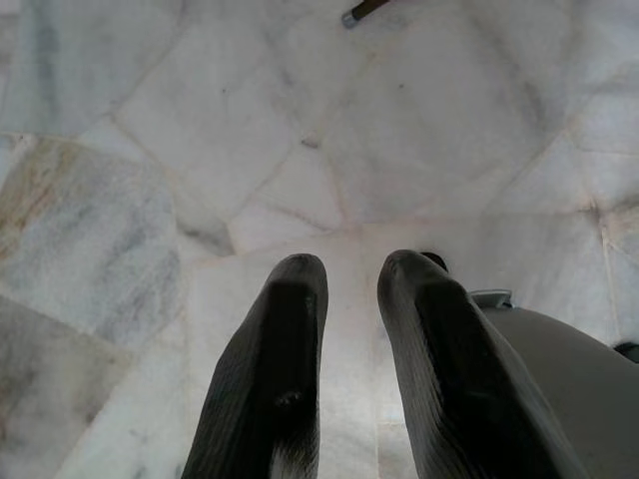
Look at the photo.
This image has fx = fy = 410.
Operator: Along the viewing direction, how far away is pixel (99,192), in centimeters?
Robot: 76.4cm.
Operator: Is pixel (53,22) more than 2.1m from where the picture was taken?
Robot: No.
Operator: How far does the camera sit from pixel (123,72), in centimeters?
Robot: 79.6cm.
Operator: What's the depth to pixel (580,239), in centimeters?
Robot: 62.8cm.
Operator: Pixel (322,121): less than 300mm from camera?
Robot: No.
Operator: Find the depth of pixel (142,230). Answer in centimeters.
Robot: 74.1cm.
